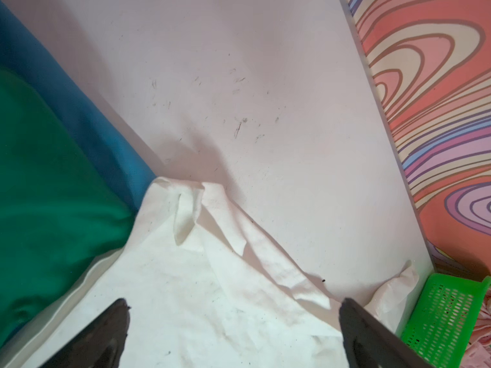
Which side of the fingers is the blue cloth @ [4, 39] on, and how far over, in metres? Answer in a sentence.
The lateral shift required before the jaws line up with the blue cloth @ [4, 39] is 0.131 m left.
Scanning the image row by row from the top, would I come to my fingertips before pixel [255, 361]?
Yes.
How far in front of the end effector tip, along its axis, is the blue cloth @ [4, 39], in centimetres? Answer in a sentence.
Along the tool axis, the blue cloth @ [4, 39] sits beyond the tool tip by 8.8 cm.
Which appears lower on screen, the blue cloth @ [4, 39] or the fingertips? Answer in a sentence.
In the 2D image, the fingertips appear lower than the blue cloth @ [4, 39].
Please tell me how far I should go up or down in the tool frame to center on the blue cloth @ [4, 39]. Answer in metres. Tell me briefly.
Move 0.104 m up.
